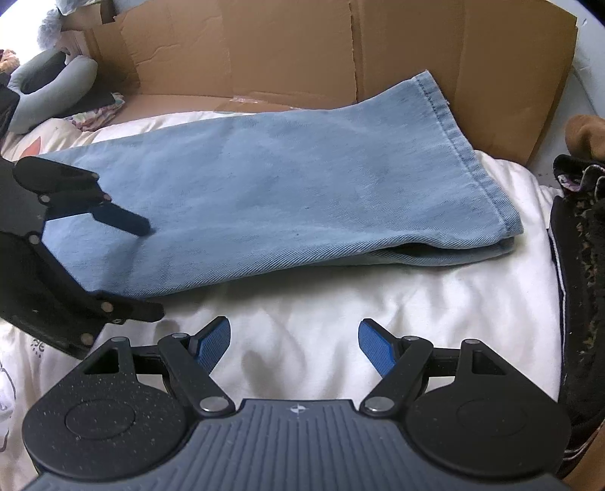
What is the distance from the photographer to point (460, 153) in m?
0.215

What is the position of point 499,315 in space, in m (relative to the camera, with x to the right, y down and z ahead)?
(0.141, 0.042, 0.156)

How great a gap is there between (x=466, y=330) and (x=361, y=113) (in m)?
0.245

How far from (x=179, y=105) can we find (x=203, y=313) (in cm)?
41.7

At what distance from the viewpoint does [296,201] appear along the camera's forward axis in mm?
225

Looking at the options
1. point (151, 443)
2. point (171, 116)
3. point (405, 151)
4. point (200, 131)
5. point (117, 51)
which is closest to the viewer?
point (151, 443)

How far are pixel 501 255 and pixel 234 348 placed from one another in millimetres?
208

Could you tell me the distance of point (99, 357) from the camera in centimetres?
6.8

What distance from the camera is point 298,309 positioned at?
0.179 metres

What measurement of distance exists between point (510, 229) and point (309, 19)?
0.993 ft

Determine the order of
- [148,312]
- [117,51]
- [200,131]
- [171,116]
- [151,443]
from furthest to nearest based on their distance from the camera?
[117,51] > [171,116] > [200,131] > [148,312] > [151,443]

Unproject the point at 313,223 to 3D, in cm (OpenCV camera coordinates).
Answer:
(1.2, -2.4, 21.2)

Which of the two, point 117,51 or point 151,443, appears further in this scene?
point 117,51

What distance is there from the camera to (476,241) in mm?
170

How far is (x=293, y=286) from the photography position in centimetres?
18.8

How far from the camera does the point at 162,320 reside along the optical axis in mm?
180

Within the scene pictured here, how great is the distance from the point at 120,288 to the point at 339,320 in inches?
6.57

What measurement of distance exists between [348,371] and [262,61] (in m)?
0.389

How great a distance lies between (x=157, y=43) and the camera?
1.199 ft

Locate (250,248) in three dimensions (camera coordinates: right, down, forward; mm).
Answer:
(-34, -5, 199)

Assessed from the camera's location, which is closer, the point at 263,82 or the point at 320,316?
the point at 320,316

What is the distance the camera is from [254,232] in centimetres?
21.0

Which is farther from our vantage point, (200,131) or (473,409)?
(200,131)
